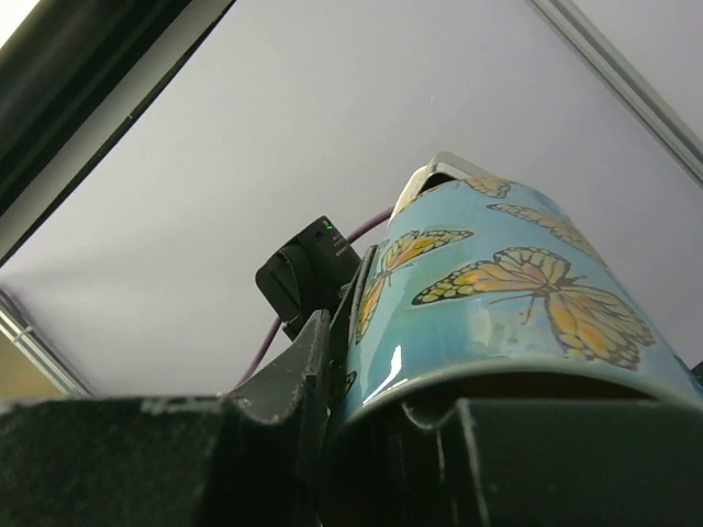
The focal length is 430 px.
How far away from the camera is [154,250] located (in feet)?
2.507

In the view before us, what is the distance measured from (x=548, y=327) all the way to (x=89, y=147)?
2.538m

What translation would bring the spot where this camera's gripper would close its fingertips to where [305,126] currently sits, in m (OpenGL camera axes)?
(-0.081, 0.254, -0.563)

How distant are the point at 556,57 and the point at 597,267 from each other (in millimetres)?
697

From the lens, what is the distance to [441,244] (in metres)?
0.115

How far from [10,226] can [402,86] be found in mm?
2433

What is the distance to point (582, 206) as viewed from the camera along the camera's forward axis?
68.4 cm

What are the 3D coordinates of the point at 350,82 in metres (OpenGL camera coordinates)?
(-0.008, 0.302, -0.697)

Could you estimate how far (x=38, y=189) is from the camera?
7.159ft

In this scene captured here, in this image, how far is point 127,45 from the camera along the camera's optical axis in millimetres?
1902

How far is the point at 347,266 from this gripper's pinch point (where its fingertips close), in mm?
156

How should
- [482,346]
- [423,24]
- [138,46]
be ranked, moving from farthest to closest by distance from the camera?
[138,46], [423,24], [482,346]

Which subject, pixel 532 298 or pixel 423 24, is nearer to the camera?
pixel 532 298

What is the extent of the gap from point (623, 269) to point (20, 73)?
7.174 feet

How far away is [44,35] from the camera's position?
164.8 cm

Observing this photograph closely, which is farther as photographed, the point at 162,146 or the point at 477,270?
the point at 162,146

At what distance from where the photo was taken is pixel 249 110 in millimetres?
718

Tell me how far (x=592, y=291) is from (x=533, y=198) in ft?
0.185

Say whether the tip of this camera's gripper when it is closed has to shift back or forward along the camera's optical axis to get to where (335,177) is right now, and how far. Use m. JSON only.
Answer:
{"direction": "forward", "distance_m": 0.568}

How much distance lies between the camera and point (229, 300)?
761 mm

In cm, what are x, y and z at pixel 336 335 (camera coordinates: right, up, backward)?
(-0.6, -2.0, -12.7)

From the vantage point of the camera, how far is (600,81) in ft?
2.163

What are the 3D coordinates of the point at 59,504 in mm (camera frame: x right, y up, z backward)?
(-21, -16, -30)

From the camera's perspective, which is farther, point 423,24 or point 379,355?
point 423,24

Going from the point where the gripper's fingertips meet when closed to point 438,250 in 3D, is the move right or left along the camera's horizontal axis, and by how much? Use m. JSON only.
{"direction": "right", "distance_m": 0.023}

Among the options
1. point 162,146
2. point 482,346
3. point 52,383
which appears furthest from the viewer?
point 52,383

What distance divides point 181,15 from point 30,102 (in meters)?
0.772
